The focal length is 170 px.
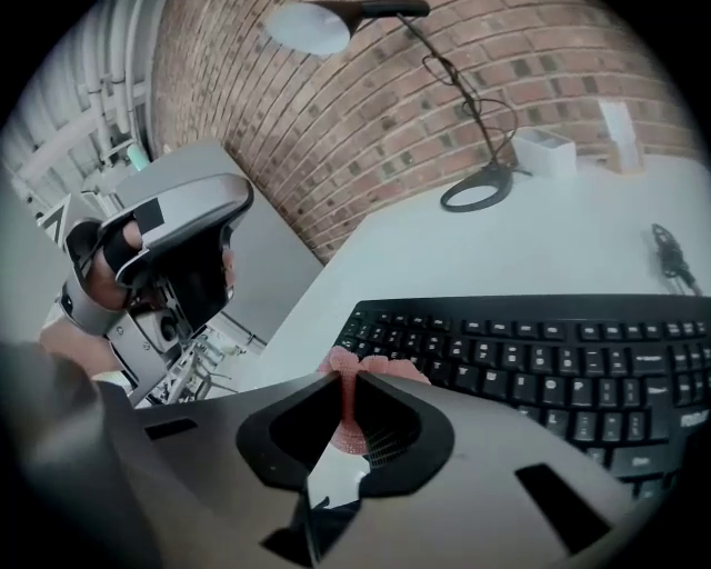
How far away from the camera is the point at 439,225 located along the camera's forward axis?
278 millimetres

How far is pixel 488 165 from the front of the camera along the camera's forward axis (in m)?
0.300

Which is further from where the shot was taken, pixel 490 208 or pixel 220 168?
pixel 220 168

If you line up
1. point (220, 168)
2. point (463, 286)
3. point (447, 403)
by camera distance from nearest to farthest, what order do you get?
point (447, 403)
point (463, 286)
point (220, 168)

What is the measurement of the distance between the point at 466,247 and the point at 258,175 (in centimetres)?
91.5

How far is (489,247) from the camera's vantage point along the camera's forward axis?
17.7cm

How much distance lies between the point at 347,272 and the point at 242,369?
245.3 centimetres

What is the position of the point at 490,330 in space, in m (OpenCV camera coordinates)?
(0.101, 0.030, 0.100)

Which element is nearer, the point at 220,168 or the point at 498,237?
the point at 498,237

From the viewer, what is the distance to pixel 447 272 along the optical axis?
0.194 meters

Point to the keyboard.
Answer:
[556,356]

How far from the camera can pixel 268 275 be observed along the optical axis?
689 mm

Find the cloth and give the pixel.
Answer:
[383, 367]

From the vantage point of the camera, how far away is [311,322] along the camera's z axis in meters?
0.297

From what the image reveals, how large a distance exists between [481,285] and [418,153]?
0.443 meters

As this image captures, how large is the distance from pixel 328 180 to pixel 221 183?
595 mm

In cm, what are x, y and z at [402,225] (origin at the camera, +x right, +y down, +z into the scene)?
(11.9, -14.9, 36.7)

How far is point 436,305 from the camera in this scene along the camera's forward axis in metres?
0.146

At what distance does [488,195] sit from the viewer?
0.823ft
